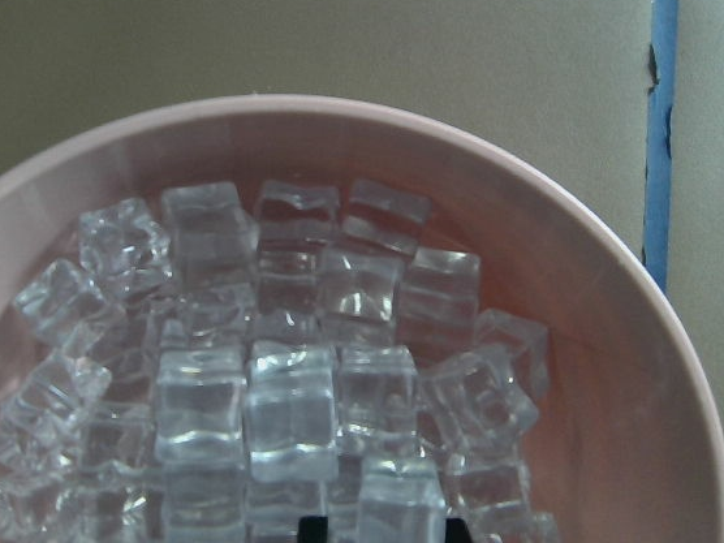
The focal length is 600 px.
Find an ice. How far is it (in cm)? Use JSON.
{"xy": [289, 413], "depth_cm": 16.1}
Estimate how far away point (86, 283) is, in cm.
16.2
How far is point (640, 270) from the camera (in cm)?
12.9
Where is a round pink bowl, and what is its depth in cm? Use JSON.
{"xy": [628, 457], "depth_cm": 16.0}
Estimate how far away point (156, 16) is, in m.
0.214
